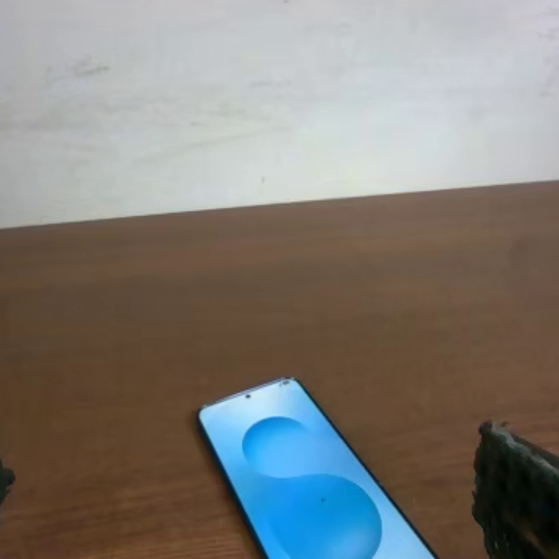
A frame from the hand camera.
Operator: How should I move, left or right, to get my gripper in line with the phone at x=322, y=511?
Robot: Right.
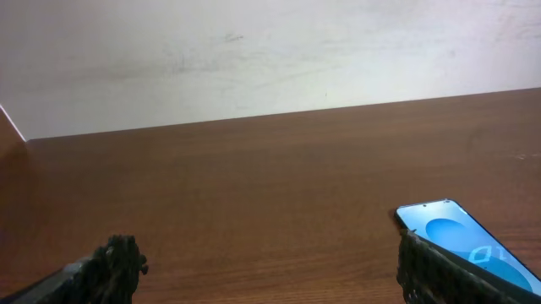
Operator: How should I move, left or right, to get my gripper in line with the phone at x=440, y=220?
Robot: Right.
